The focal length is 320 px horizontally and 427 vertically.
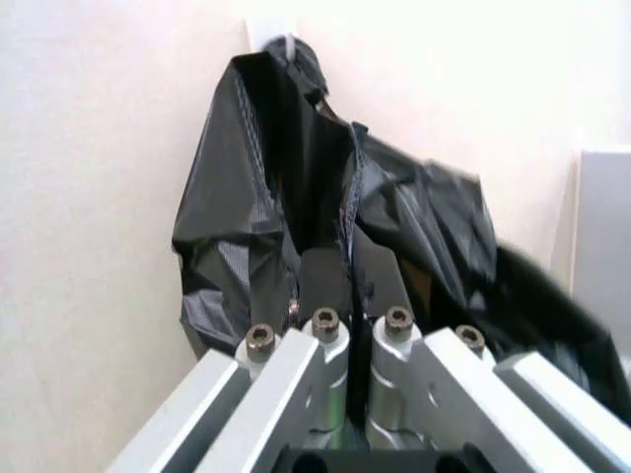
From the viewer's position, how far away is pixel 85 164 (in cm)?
26.2

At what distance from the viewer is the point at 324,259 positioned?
12.0cm

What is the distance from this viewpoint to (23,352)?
260mm

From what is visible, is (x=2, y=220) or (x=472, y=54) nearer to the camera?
(x=2, y=220)

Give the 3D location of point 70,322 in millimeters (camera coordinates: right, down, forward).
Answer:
(-212, 53, 273)

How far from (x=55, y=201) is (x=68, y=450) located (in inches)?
6.69

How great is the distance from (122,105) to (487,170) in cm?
50.6

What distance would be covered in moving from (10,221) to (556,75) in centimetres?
77.7

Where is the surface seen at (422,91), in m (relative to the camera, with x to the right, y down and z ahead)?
(0.145, -0.151, 0.425)

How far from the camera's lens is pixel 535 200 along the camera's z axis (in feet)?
1.934

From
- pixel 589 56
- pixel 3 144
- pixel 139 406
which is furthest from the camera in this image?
pixel 589 56

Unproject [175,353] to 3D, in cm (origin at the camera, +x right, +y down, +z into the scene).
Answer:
(-14.1, 8.5, 31.9)

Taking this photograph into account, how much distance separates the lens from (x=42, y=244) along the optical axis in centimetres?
25.6

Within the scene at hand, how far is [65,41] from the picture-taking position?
0.803 feet

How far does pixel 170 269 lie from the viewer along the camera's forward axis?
1.005ft

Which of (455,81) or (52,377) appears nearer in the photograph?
(52,377)

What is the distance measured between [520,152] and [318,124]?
52.3 cm

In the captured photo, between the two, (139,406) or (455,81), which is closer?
(139,406)

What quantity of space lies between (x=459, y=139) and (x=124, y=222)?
0.442m

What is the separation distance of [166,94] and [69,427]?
241 millimetres

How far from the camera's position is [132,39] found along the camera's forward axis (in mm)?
265

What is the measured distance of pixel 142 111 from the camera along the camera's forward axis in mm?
276

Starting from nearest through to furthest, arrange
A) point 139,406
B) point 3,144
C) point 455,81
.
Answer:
point 3,144 < point 139,406 < point 455,81
